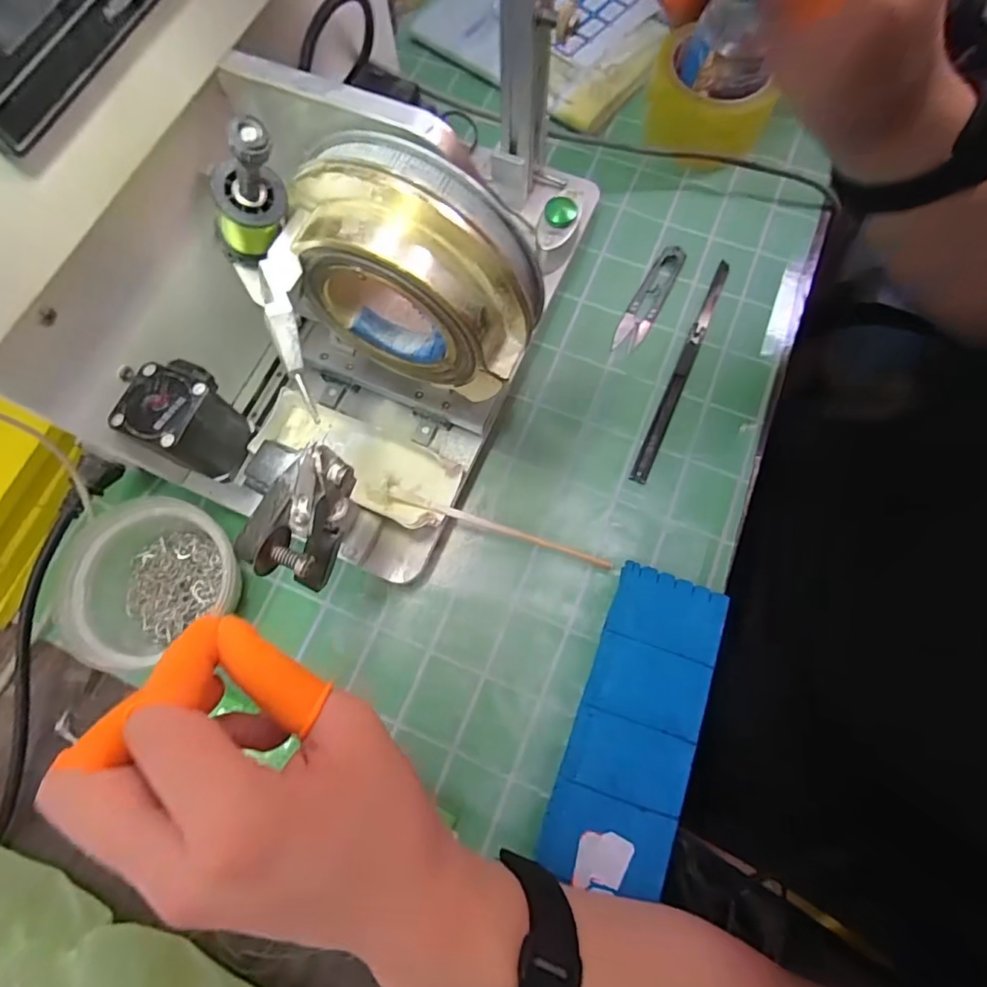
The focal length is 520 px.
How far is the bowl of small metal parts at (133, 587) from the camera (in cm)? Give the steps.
Edge pixels: (54, 587), (241, 586)
Real size across the view: about 11.7 cm
Size in the image = sqrt((241 - 54)^2 + (587 - 586)^2) = 187 px
Distance from the camera = focal length * real size / size in the image = 520 * 11.7 / 187 = 32.5 cm
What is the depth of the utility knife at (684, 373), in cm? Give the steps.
Edge pixels: (725, 262), (635, 482)
Real size across the view: about 17.7 cm
Size in the image = sqrt((725 - 635)^2 + (482 - 262)^2) = 238 px
Distance from the camera = focal length * real size / size in the image = 520 * 17.7 / 238 = 38.7 cm
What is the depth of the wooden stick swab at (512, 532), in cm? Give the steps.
Edge pixels: (387, 494), (613, 566)
Real size across the view: about 15.5 cm
Size in the image = sqrt((613 - 387)^2 + (566 - 494)^2) = 237 px
Distance from the camera = focal length * real size / size in the image = 520 * 15.5 / 237 = 34.0 cm
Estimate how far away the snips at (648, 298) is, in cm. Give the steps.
Edge pixels: (677, 246), (623, 348)
Real size across the view: about 9.0 cm
Size in the image = sqrt((677 - 623)^2 + (348 - 246)^2) = 115 px
Distance from the camera = focal length * real size / size in the image = 520 * 9.0 / 115 = 40.7 cm
